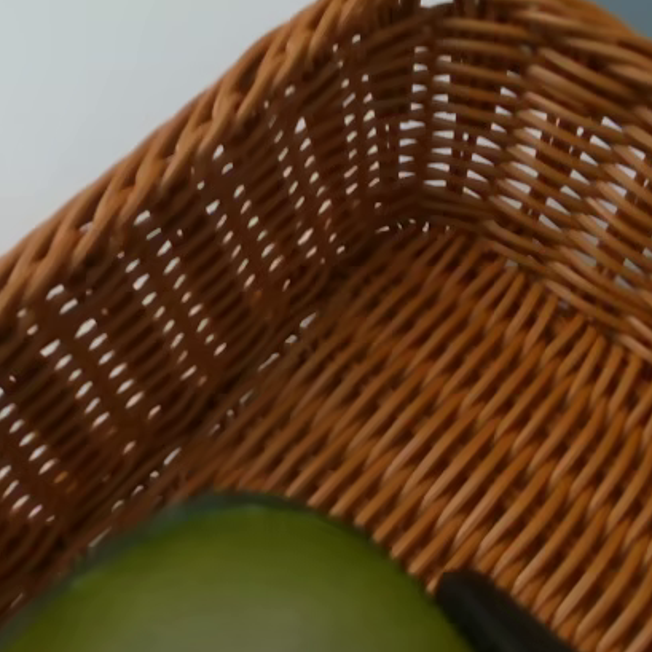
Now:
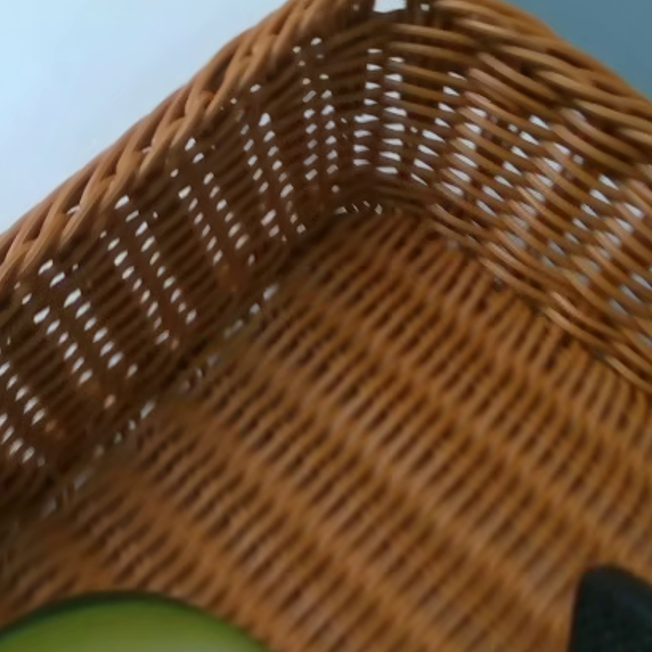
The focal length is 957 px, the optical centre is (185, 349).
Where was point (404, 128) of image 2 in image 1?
[454, 135]
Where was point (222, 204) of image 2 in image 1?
[254, 221]
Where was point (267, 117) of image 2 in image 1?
[303, 122]
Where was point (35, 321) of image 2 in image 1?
[43, 354]
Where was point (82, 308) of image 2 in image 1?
[96, 339]
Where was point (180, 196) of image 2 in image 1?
[208, 212]
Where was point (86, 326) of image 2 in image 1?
[102, 360]
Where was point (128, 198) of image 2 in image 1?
[148, 213]
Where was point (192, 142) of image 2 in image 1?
[220, 150]
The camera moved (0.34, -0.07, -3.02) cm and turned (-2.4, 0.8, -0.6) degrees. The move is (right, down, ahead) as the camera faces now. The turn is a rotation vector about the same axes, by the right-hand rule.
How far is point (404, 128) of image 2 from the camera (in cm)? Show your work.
Same point in image 1: (454, 135)
Lens distortion: small
Without the rotation = (454, 135) rotated by (2.4, -0.8, 0.6) degrees = (445, 96)
Disparity in x = 445 - 404 = 41 px
Pixels from centre = 445 - 185 = 260 px
Depth = (focal length * move right - pixels from centre * move ahead) / disparity = (957 * 0.34 - 260 * (-3.02)) / 41 = (325.38 - (-785.2)) / 41 = 1110.58 / 41 = 27.1 cm
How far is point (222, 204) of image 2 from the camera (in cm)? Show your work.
Same point in image 1: (254, 221)
Lens distortion: small
Without the rotation = (254, 221) rotated by (2.4, -0.8, 0.6) degrees = (243, 181)
Disparity in y = 181 - 204 = -23 px
Pixels from centre = 181 - 349 = -168 px
Depth = (focal length * move down - pixels from centre * move ahead) / disparity = (957 * (-0.07) - (-168) * (-3.02)) / (-23) = (-66.99 - 507.36) / (-23) = -574.35 / (-23) = 25.0 cm
